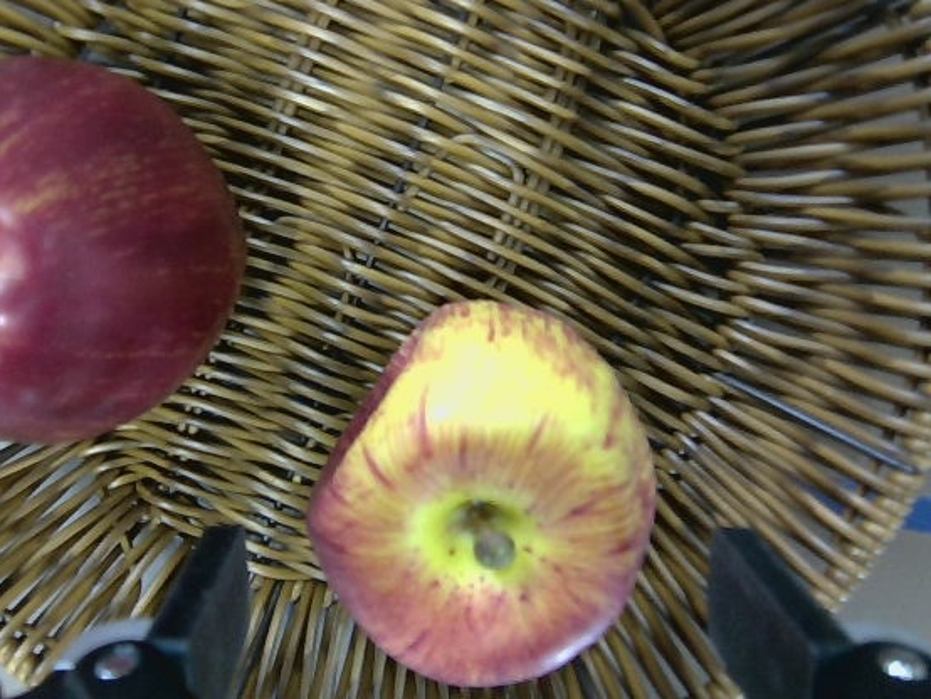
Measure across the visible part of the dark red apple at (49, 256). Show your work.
Physical size ~ 7.1 cm
Opposite edges: (49, 59), (49, 442)
Size in the image = 442 - 59 = 383 px
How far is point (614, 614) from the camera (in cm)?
14.9
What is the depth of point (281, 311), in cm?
21.2
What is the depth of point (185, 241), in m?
0.15
